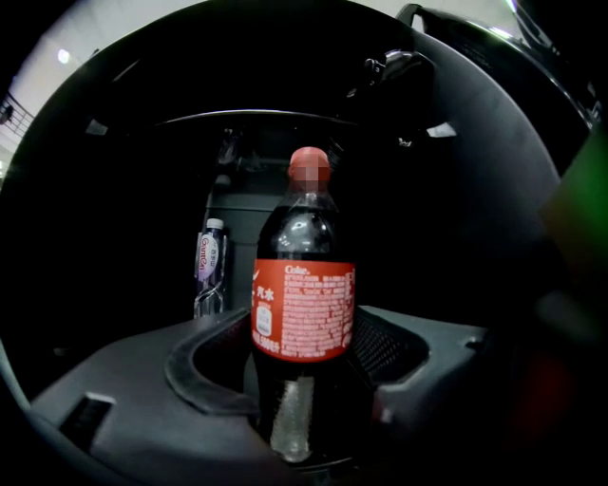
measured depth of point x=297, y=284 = 2.4 in
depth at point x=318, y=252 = 2.6 in
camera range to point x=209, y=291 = 8.1 in
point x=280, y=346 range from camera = 2.3 in
